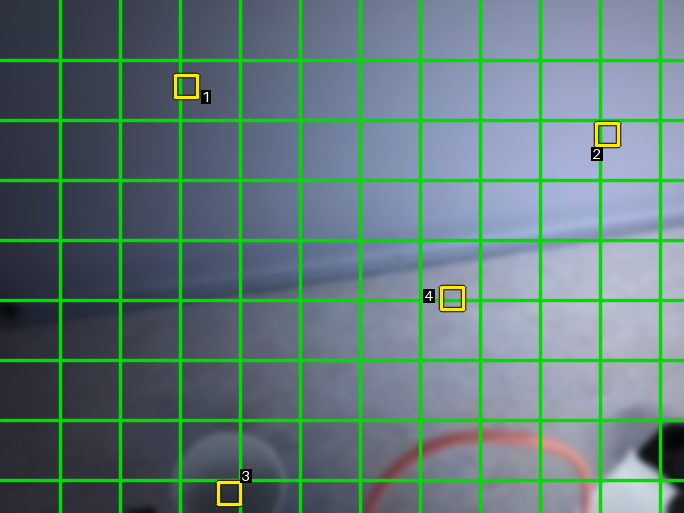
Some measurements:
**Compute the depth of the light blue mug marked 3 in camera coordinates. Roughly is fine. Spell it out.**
forty-four centimetres

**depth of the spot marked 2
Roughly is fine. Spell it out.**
sixty-five centimetres

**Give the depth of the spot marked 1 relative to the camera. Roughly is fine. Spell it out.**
fifty-two centimetres

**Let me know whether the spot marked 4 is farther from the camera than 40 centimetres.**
yep

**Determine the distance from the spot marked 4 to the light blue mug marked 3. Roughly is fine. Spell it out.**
thirty-four centimetres

